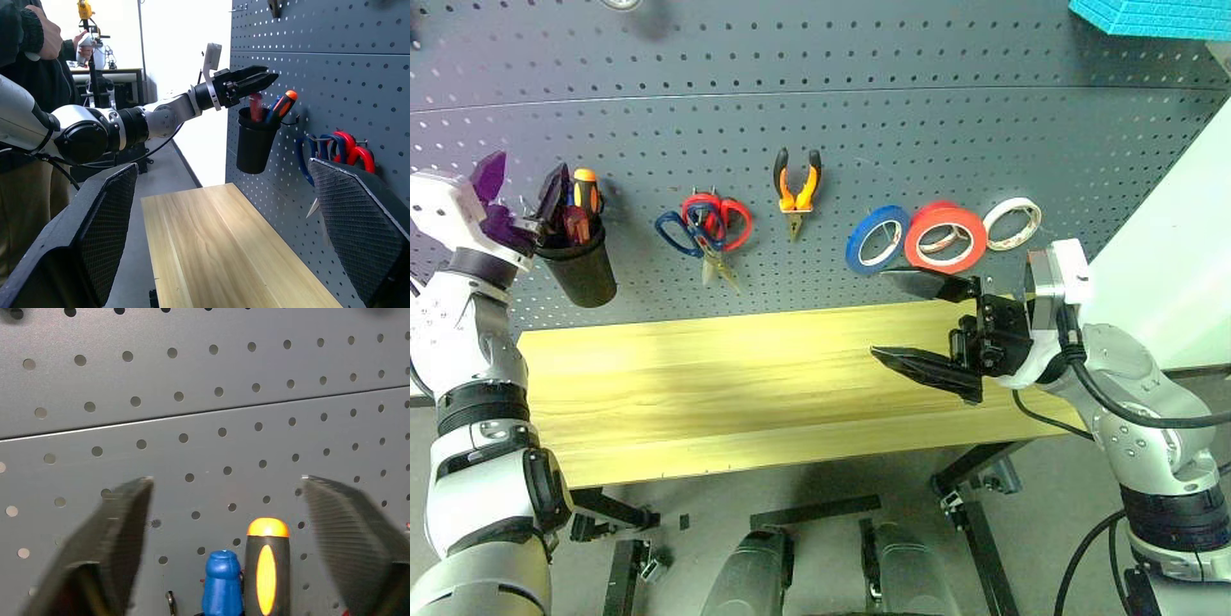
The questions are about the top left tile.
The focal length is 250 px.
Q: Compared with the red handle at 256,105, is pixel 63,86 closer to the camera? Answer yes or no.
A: no
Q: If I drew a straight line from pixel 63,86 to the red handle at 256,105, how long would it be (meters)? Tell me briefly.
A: Measured point to point, pixel 63,86 and the red handle at 256,105 are 0.697 m apart.
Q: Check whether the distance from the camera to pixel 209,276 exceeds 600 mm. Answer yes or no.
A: no
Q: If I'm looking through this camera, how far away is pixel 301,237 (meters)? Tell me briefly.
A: The distance between the lens and pixel 301,237 is 0.518 m.
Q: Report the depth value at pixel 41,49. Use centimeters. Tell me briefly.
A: Relative to the camera, pixel 41,49 sits at a depth of 64.6 cm.
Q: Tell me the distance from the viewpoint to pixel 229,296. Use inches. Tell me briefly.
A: Pixel 229,296 appears at a camera distance of 17.0 in.
